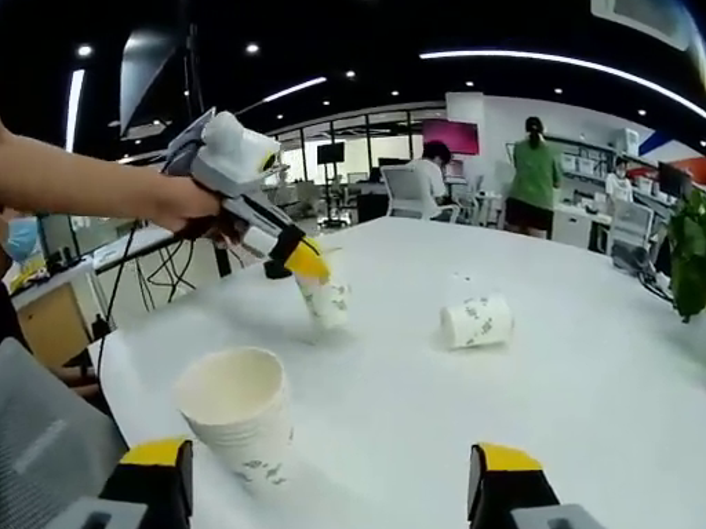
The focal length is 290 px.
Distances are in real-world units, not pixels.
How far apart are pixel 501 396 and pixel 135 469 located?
31.6 cm

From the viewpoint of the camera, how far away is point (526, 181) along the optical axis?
197.1 centimetres

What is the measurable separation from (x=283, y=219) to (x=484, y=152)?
5.003 m

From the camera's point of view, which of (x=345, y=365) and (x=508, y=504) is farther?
(x=345, y=365)

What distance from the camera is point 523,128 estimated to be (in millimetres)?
3923

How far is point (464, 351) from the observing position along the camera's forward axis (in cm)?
33.9

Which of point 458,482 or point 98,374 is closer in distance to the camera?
point 458,482

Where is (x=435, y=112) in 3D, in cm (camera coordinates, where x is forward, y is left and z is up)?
(497.7, -162.5, 302.1)

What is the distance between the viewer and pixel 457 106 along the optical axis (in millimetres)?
4299

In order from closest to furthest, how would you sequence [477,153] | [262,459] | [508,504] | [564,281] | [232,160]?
[508,504] < [262,459] < [232,160] < [564,281] < [477,153]

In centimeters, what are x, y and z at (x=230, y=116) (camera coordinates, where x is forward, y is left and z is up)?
(23.9, 11.3, 14.9)

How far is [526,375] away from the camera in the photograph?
0.931 ft

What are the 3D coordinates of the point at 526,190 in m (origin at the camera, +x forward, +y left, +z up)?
(1.990, -1.385, 0.637)

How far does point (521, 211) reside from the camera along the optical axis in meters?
2.080

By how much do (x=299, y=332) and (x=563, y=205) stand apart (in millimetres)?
3149

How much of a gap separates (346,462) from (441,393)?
12.7cm

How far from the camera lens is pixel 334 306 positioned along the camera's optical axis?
13.15 inches

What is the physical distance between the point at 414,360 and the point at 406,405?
0.077 meters

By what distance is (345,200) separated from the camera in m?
5.291

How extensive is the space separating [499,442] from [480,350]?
150mm

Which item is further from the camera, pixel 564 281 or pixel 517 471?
pixel 564 281

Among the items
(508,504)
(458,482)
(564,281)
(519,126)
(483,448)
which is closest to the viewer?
(508,504)

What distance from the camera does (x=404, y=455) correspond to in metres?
0.203
